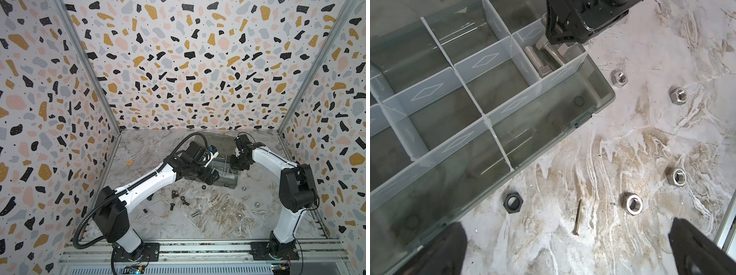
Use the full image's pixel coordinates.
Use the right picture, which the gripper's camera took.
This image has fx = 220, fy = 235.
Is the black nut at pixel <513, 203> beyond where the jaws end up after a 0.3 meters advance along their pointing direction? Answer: No
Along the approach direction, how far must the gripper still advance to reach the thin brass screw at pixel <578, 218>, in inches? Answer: 5.1 inches ahead.
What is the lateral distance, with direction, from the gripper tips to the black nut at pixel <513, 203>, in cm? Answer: Probably 6.7 centimeters left.
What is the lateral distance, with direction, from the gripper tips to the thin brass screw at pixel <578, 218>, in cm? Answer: About 1.4 centimeters right.
